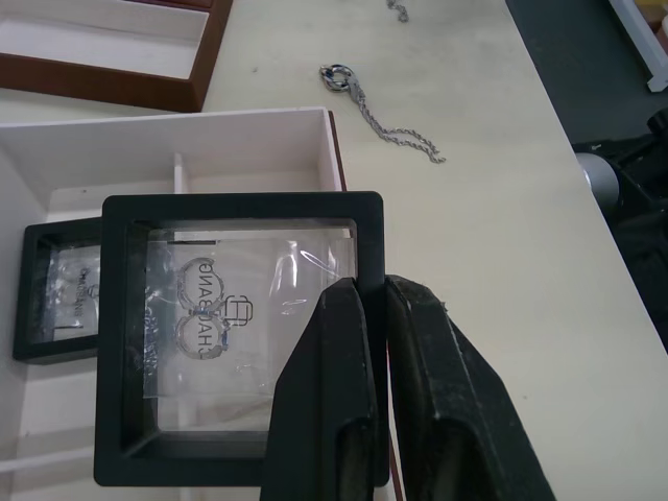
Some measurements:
<question>Would you say pixel (54, 66) or pixel (456, 359) is farther from the camera?
[A] pixel (54, 66)
[B] pixel (456, 359)</question>
<answer>A</answer>
<question>camera to pixel (110, 98) longer than camera to pixel (206, 425)?
[A] Yes
[B] No</question>
<answer>A</answer>
<question>Pixel (167, 161) is how far from the camera?
[A] 0.368 meters
[B] 0.227 meters
[C] 0.140 meters
[D] 0.597 meters</question>
<answer>B</answer>
